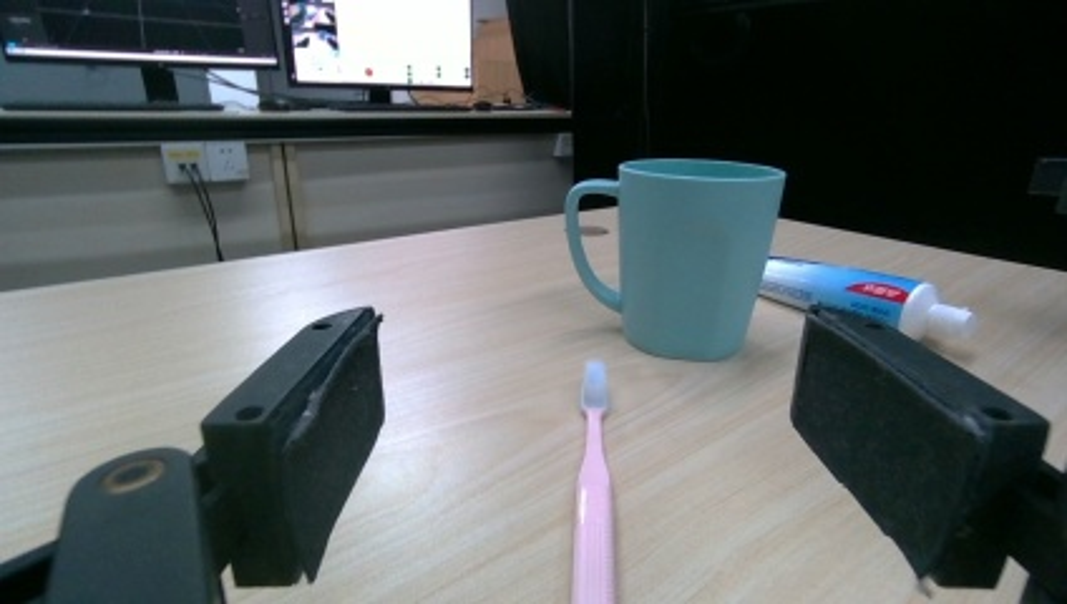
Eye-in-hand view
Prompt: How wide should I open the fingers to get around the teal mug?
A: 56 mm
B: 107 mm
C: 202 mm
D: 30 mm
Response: B

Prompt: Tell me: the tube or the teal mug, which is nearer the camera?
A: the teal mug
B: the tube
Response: A

